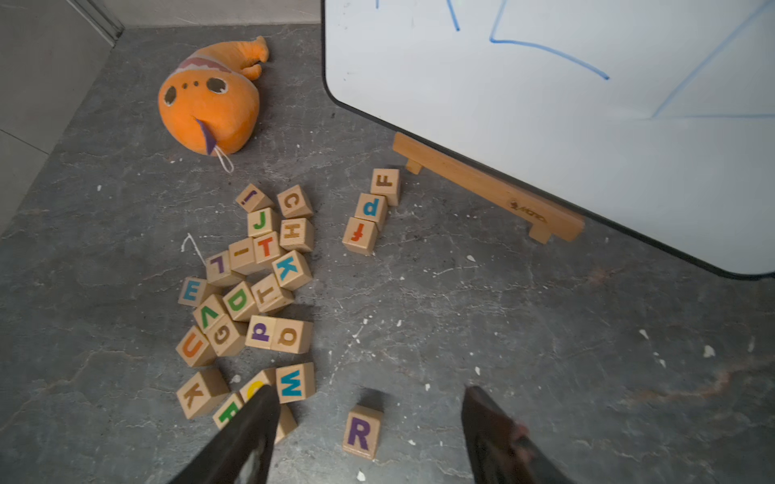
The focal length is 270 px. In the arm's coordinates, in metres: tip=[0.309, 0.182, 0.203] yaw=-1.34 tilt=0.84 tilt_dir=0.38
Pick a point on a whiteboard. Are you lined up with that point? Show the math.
Whiteboard: pixel (612, 101)
Spot straight below the gripper: (407, 369)
Gap right in the image ≈ 0.156 m
Gap up in the image ≈ 0.170 m
Image right, in the arm's axes = (cos(yaw), sin(yaw)) = (cos(-1.34), sin(-1.34)) = (0.229, -0.973)
Image up, in the arm's axes = (-sin(yaw), cos(yaw)) = (0.973, 0.229)
Move = gap right × image right + gap up × image up = 0.156 × (0.229, -0.973) + 0.170 × (0.973, 0.229) = (0.201, -0.113) m
Target = tip + move = (0.309, 0.182) + (0.201, -0.113) = (0.510, 0.069) m
Distance to move = √(0.201² + (-0.113)²) = 0.231 m
Lined up (within 0.02 m)? 0.231 ≥ 0.02, so no
